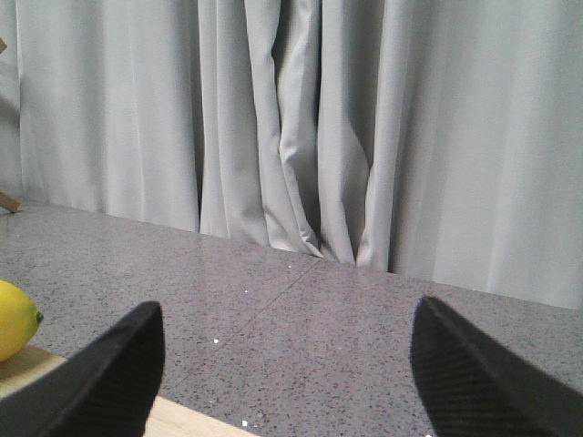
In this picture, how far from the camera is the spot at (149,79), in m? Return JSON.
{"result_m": 0.634}
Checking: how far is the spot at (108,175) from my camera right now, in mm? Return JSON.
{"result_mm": 732}
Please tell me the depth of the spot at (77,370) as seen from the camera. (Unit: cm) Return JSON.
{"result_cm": 8.0}
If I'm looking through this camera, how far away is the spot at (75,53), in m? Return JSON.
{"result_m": 0.687}
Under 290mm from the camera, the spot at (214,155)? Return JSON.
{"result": false}
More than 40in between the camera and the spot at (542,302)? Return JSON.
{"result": false}
